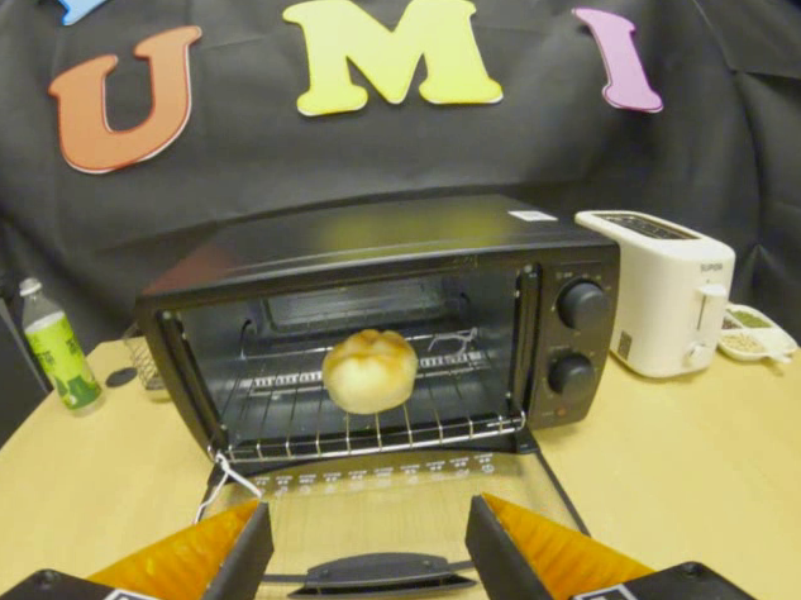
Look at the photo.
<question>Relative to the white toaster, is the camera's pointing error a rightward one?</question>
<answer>no</answer>
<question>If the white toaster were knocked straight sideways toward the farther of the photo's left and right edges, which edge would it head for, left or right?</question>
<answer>left</answer>
